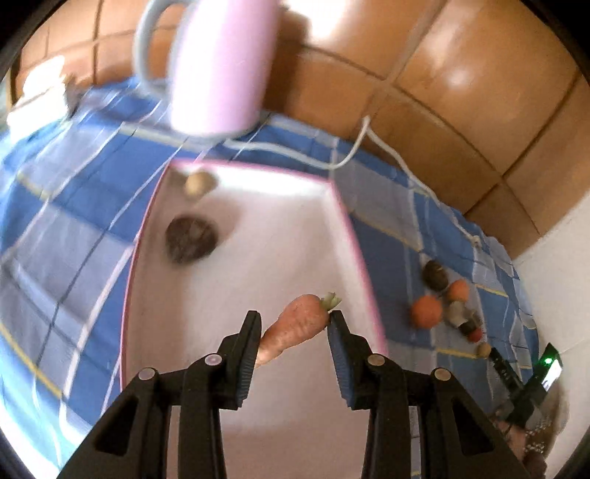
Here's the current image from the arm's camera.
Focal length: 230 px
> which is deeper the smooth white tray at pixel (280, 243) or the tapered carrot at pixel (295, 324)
the smooth white tray
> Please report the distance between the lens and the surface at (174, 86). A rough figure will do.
20 centimeters
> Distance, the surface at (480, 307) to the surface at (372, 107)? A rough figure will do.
44 centimeters
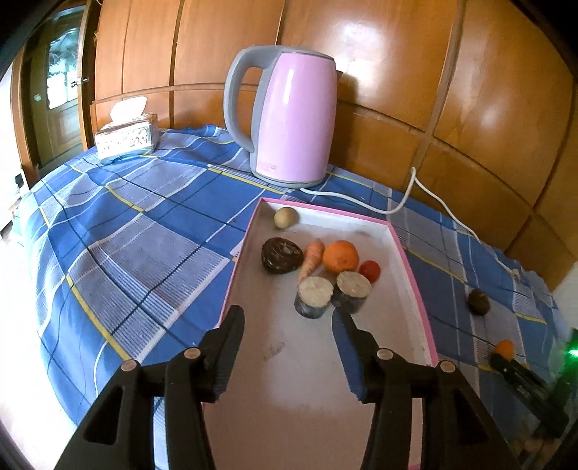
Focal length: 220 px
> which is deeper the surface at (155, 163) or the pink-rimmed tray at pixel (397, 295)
the surface at (155, 163)
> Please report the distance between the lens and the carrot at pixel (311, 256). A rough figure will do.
23 centimeters
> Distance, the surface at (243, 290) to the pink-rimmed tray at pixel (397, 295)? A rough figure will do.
17 centimeters
